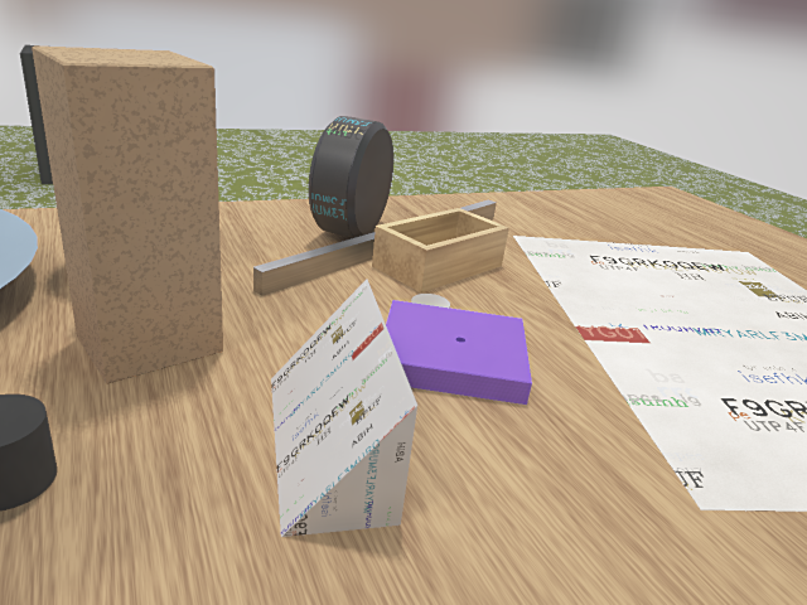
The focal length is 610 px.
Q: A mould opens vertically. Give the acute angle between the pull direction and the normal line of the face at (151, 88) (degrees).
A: 90
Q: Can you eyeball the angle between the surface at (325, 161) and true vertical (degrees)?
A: 26
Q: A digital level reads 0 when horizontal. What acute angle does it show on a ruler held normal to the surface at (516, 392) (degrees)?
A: 0
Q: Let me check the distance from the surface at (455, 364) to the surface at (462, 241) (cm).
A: 12.6
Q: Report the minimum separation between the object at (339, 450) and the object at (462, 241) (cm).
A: 10.4
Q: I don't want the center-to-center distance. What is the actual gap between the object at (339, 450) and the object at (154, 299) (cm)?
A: 3.3
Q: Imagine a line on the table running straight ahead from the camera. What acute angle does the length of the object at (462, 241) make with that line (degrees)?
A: 43
